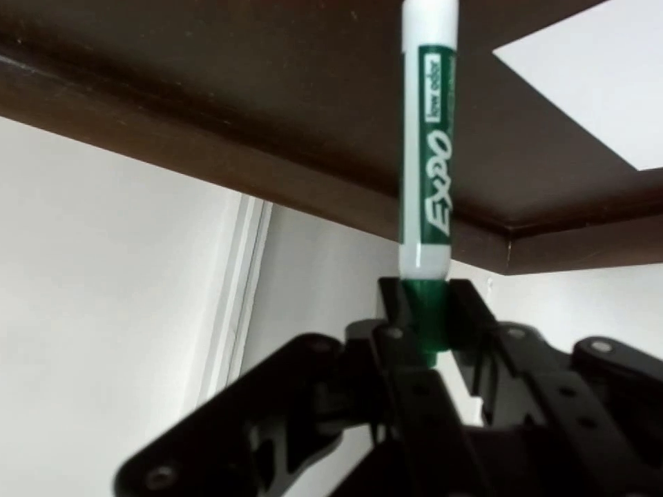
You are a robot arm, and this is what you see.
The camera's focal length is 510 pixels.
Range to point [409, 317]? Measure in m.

roughly 0.138 m

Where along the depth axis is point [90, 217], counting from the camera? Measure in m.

roughly 1.248 m

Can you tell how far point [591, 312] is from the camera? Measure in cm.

roughly 40.1 cm

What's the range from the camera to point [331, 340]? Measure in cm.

roughly 12.0 cm

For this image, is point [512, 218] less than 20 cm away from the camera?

no

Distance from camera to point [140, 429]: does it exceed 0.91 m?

yes

